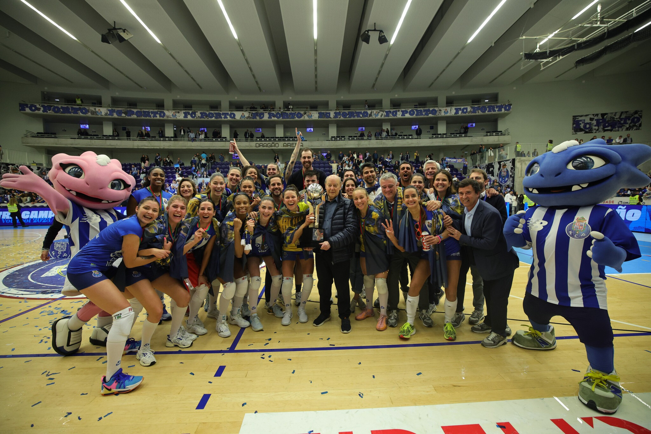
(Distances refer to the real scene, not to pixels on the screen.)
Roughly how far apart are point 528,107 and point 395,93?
11.9 m

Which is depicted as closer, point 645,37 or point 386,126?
point 645,37

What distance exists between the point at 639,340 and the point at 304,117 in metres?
27.3

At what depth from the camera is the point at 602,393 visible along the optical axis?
7.16ft

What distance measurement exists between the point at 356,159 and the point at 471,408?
890 inches

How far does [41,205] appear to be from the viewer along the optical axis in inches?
595

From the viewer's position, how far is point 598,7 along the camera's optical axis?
44.0 ft

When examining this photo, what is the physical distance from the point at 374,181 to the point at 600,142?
2555mm

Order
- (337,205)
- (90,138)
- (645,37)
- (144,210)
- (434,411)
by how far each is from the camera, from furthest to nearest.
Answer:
1. (90,138)
2. (645,37)
3. (337,205)
4. (144,210)
5. (434,411)

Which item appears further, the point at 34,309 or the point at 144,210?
the point at 34,309

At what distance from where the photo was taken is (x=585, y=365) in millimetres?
2848

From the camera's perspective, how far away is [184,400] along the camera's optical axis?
2387mm

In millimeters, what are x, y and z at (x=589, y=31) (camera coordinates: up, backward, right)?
(11140, -16484, 15842)

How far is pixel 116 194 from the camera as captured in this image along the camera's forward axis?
10.8 feet

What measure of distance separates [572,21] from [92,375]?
22585 mm

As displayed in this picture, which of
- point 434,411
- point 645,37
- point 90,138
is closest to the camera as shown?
point 434,411

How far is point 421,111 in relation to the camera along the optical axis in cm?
2664

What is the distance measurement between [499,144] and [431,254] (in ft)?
91.6

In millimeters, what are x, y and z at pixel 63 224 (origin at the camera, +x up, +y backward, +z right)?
(-93, -3344, -3186)

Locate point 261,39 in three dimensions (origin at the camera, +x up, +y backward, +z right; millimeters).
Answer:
(11431, -17703, -4128)

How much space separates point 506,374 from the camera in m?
2.70

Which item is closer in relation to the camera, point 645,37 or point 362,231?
point 362,231

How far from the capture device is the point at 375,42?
59.3 ft
